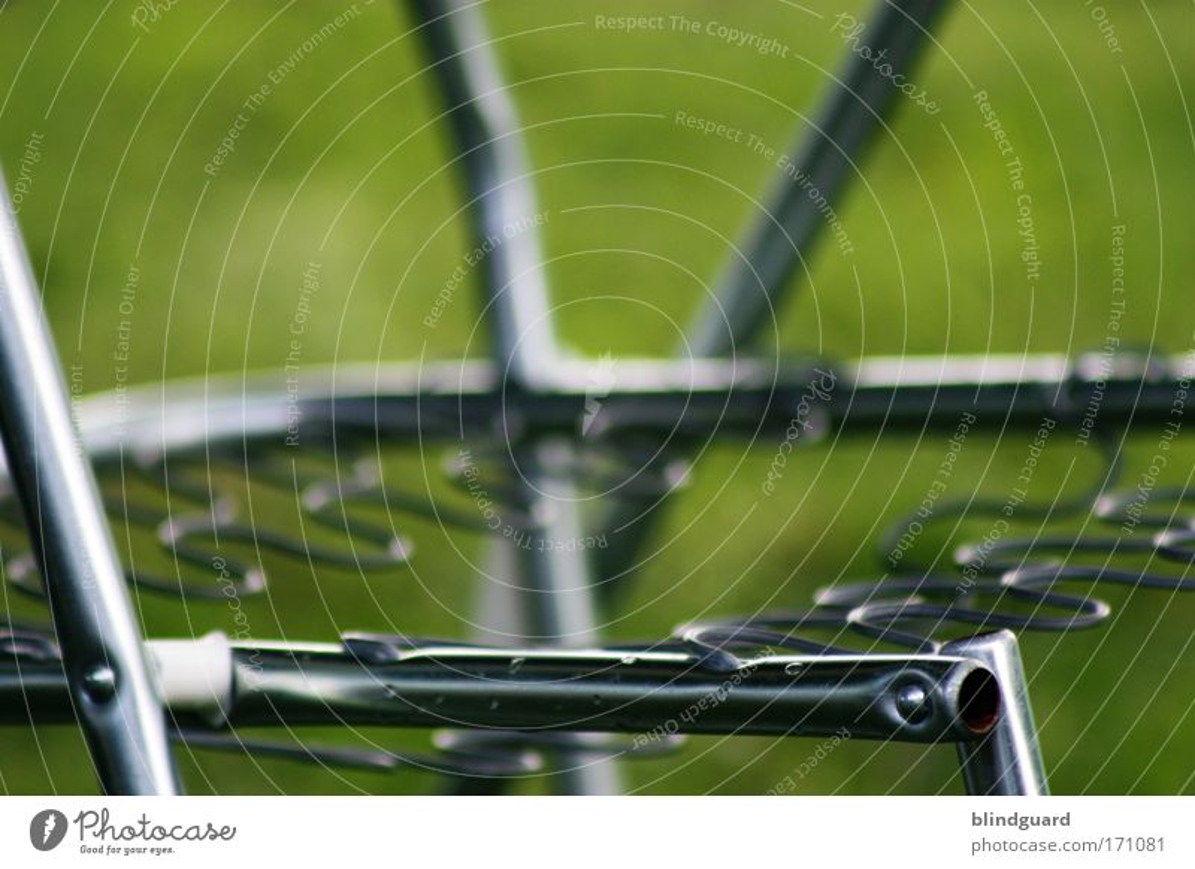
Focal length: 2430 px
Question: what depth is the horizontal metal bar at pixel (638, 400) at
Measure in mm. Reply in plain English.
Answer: I'd say 909mm.

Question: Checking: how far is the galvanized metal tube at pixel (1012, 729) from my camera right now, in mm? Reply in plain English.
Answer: It's about 612mm away.

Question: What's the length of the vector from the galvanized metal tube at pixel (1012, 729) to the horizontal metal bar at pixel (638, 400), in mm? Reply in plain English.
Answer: About 323mm.

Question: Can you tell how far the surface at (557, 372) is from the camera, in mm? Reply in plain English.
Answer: About 951mm.

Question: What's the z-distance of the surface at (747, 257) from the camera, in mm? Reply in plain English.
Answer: It's 927mm away.

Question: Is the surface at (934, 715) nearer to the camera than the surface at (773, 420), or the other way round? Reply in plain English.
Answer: The surface at (934, 715) is the nearer one.

